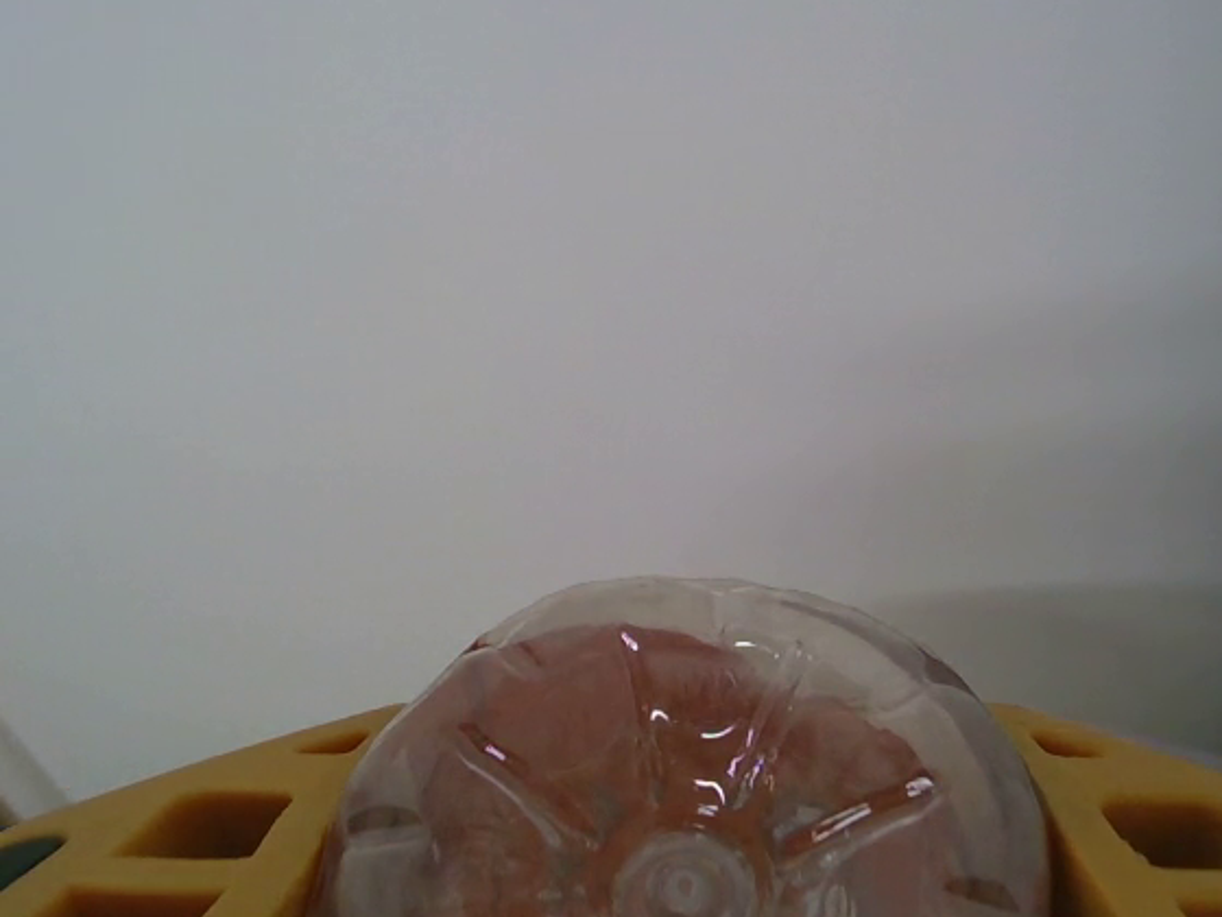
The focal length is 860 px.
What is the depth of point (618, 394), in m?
0.455
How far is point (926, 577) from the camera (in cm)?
48.3
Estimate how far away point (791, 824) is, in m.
0.069
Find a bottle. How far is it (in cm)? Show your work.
Position in the image: (662, 769)
Edge pixels: (356, 771), (1024, 771)
Apparent size = 1024 − 356 = 668 px
Real size ≈ 5.8 cm
Depth = focal length × real size ÷ apparent size = 860 × 5.8 ÷ 668 = 7.5 cm
